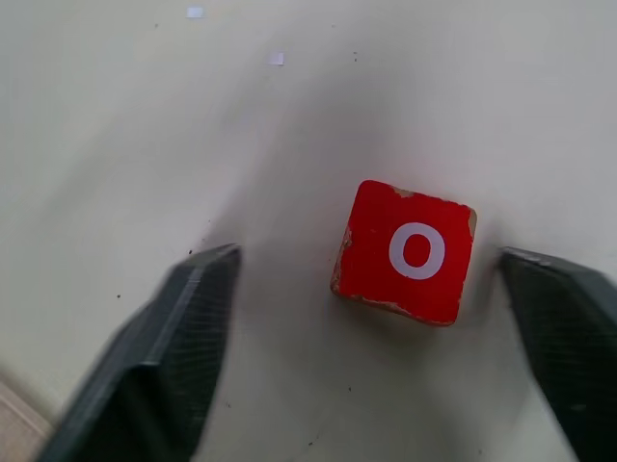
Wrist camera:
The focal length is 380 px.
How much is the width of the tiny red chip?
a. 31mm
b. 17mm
a
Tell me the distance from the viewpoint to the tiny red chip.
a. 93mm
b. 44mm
a
